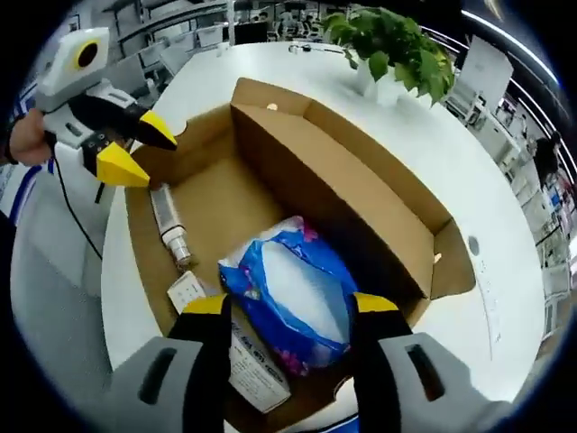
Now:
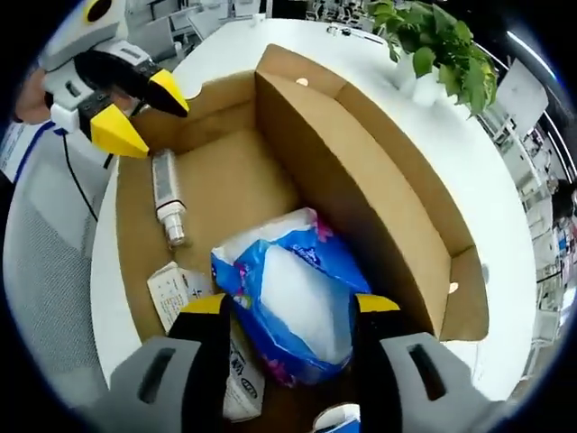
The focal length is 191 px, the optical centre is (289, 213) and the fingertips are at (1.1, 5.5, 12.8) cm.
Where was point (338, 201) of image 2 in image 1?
[320, 206]
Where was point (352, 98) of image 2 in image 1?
[318, 114]
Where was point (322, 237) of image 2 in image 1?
[308, 239]
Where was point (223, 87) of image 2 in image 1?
[205, 122]
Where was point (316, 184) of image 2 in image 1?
[298, 195]
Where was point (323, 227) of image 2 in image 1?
[309, 230]
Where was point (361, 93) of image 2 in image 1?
[327, 108]
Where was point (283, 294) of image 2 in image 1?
[284, 284]
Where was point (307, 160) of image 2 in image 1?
[287, 175]
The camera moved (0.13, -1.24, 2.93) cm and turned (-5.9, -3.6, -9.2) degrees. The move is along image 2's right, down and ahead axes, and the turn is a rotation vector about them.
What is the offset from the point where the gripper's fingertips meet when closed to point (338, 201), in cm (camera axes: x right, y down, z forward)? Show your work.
Same point in image 1: (320, 206)
Lens distortion: small
Without the rotation = (320, 206) rotated by (5.9, 3.6, 9.2) degrees = (335, 192)
Disparity in y = 192 − 201 = -9 px, too small to triangulate
Depth by eye ≈ 13.3 cm
Right of the camera = (x − centre x) × depth ÷ focal length = (338 − 289) × 13.3 ÷ 191 = 3.4 cm
Down from the camera = (y − centre y) × depth ÷ focal length = (201 − 213) × 13.3 ÷ 191 = -0.8 cm
From the fingertips = (right, down, depth) − fingertips = (3.4, -0.8, 13.3) − (1.1, 5.5, 12.8) = (2.3, -6.3, 0.5) cm
Would the fingertips close on that exact spot? no
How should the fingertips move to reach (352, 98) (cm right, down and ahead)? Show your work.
Same point in image 1: (318, 114)
Lens distortion: too large to triangulate
Depth by eye ≈ 23.7 cm
Right of the camera ≈ 9.4 cm
Down from the camera ≈ -17.1 cm
From the fingertips = (right, down, depth) − fingertips = (9.4, -17.1, 23.7) − (1.1, 5.5, 12.8) = (8.3, -22.6, 10.9) cm
Would the fingertips close on that exact spot? no
